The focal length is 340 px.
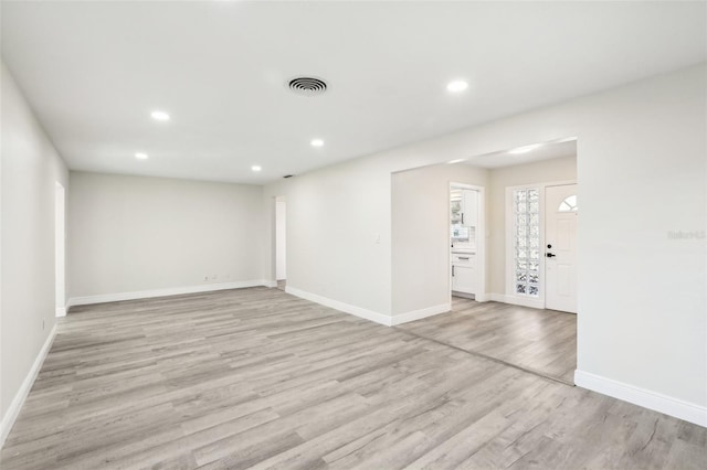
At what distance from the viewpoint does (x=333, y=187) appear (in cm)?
594

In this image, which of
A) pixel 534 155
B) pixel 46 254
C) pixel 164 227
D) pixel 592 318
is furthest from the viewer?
pixel 164 227

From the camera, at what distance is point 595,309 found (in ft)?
9.39

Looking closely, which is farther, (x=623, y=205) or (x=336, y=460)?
(x=623, y=205)

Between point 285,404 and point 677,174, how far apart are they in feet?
11.2

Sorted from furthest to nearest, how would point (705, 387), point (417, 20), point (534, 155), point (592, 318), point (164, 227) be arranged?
point (164, 227), point (534, 155), point (592, 318), point (705, 387), point (417, 20)

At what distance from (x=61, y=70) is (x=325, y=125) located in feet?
7.22

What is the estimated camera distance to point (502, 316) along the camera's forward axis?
5348mm

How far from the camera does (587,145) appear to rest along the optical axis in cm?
289

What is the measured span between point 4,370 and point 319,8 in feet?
10.2

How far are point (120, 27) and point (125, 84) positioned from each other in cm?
87

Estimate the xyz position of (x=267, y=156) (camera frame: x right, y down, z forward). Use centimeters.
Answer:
(-132, -122, 520)

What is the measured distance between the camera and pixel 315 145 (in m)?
4.55

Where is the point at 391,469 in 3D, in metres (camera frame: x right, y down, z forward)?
(0.22, 1.34, 1.92)

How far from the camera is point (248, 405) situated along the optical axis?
2.66m

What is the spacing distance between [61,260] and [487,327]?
6659 mm

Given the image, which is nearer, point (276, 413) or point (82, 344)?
point (276, 413)

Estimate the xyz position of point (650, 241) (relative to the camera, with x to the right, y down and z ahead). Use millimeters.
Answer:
(2258, 46, 2568)

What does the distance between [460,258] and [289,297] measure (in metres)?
3.56

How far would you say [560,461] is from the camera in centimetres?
200

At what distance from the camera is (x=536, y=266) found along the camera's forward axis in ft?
19.5

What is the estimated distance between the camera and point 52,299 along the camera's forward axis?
14.1ft

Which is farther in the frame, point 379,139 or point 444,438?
point 379,139
